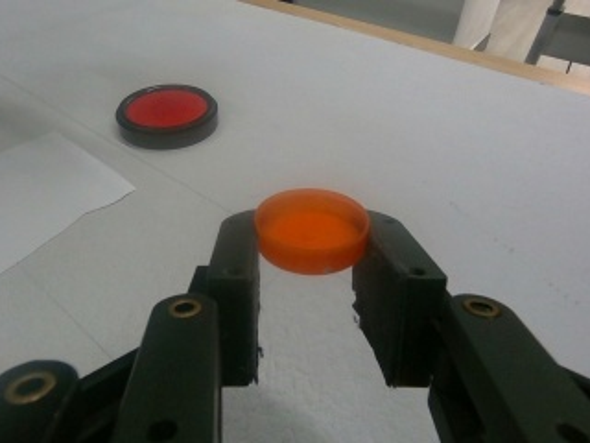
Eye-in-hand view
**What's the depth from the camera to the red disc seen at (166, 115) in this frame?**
About 26.4cm

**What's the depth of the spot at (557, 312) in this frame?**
About 18.1cm

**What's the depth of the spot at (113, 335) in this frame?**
About 15.9cm

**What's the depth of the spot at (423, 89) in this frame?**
About 33.6cm

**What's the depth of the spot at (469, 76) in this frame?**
About 36.0cm

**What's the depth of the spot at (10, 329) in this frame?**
About 15.7cm

